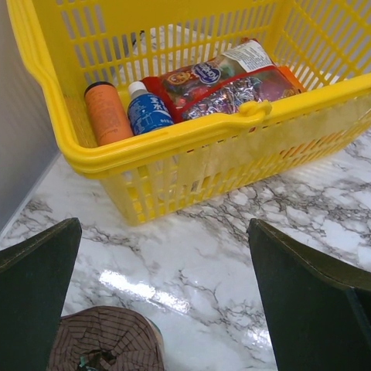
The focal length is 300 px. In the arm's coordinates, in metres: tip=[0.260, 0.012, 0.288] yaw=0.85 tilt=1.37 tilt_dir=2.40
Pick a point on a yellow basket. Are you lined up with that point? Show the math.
Yellow basket: at (158, 147)
Going straight down, the gripper lands at: (156, 305)
Offset right in the image ≈ -0.003 m
Offset up in the image ≈ 0.077 m
Image right, in the arm's axes = (cos(yaw), sin(yaw)) = (cos(0.85), sin(0.85)) = (0.660, 0.751)
Image up, in the arm's axes = (-sin(yaw), cos(yaw)) = (-0.751, 0.660)
Move = offset right × image right + offset up × image up = -0.003 × (0.660, 0.751) + 0.077 × (-0.751, 0.660) = (-0.060, 0.049) m
Goal = tip + move = (0.260, 0.012) + (-0.060, 0.049) = (0.200, 0.061) m
Length of the move = √((-0.060)² + 0.049²) = 0.077 m
Lined up (within 0.02 m)? 0.077 ≥ 0.02, so no
